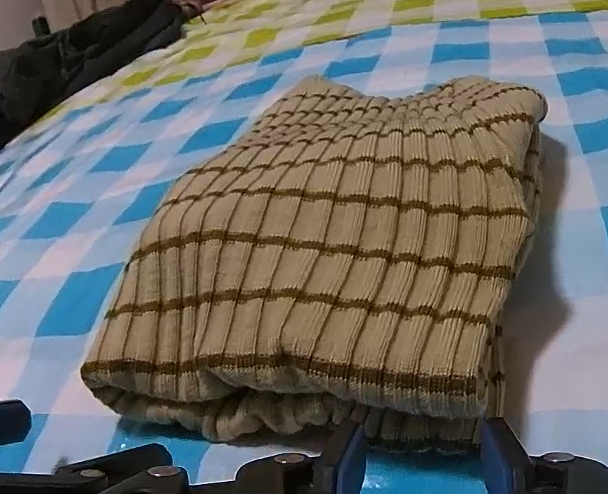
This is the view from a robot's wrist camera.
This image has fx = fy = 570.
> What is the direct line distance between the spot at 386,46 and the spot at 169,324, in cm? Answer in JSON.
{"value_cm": 45.9}
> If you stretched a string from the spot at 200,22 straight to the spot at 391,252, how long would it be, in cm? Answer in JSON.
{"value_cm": 111.0}
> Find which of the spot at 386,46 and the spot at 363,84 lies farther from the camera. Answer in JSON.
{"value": "spot at 386,46"}
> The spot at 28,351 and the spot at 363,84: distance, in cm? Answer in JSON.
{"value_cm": 36.1}
